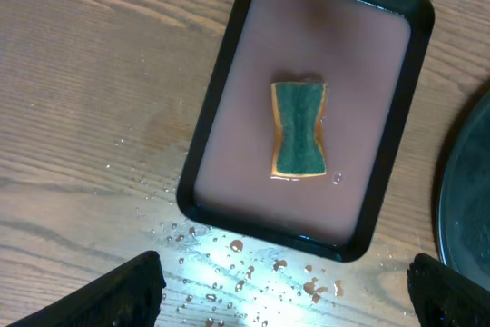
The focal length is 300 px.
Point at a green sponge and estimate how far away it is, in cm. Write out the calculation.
Pixel: (298, 98)
Edge pixels: (298, 83), (298, 177)
Span in the image = 177 − 83 = 94 px
Actual span ≈ 9.1 cm
Distance = focal length × actual span ÷ span in the image = 300 × 9.1 ÷ 94 = 29.0 cm
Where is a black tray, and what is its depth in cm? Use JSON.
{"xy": [355, 245], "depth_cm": 31.5}
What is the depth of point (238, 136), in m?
0.305
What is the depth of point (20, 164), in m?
0.293
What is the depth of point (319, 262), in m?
0.317
